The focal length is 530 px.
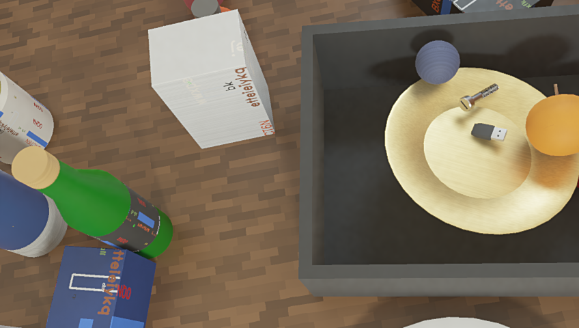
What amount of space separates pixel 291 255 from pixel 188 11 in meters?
0.37

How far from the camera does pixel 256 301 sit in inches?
22.66

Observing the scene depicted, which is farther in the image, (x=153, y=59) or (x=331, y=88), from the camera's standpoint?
(x=331, y=88)

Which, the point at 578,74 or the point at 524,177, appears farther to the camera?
the point at 578,74

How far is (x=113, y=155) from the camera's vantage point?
0.67 meters

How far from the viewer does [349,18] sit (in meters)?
0.69

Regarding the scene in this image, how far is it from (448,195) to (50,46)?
1.912ft

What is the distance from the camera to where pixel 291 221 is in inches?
23.67

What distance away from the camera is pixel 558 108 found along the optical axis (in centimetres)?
46.4

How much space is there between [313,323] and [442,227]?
0.17 meters

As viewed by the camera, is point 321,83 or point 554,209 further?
point 321,83

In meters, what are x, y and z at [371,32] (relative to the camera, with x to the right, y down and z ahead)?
(0.084, -0.134, 0.539)

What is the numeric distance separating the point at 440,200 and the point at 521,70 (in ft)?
0.72

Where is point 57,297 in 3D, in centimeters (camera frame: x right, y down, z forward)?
(-23.1, 13.3, 52.8)

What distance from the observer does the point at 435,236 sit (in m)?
0.57

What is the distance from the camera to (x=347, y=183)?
0.60 metres

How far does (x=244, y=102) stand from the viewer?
563 millimetres
